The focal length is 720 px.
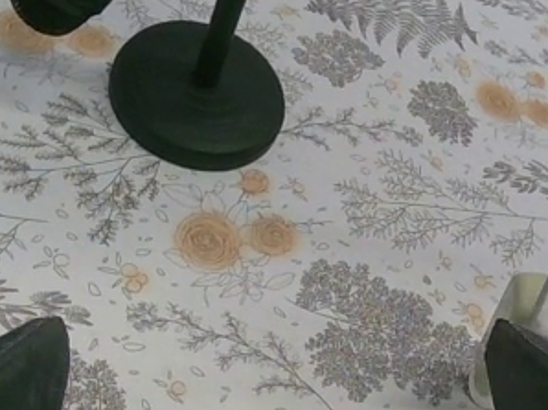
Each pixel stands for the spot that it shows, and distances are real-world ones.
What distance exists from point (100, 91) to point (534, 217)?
1.041 ft

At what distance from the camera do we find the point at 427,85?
0.564m

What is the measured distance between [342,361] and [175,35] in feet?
0.773

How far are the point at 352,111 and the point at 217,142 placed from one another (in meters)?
0.119

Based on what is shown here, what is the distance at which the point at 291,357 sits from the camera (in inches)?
15.87

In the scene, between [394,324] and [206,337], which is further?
[394,324]

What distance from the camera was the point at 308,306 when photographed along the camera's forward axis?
424 mm

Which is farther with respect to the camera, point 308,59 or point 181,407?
point 308,59

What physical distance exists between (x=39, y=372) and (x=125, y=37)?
0.390 meters

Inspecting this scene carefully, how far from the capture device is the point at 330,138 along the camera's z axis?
1.646 ft

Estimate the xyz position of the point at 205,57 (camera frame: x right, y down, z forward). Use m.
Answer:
(-0.042, -0.089, 0.446)

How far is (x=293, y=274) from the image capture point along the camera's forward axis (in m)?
0.433

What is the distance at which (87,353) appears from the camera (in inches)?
14.48

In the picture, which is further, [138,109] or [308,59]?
[308,59]

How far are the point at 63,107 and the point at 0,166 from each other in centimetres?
5.7

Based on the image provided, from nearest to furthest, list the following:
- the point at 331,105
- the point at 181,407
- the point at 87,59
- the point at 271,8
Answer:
the point at 181,407
the point at 87,59
the point at 331,105
the point at 271,8

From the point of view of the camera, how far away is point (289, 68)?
52.6 centimetres

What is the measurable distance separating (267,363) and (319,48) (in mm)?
256

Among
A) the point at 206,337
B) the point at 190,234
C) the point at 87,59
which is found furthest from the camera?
the point at 87,59

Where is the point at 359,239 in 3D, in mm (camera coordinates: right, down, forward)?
(55, 23, 463)

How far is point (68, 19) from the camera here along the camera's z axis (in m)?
0.382

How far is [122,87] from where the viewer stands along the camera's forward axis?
0.452 meters

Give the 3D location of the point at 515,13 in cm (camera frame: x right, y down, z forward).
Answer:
(21.8, -17.2, 65.6)
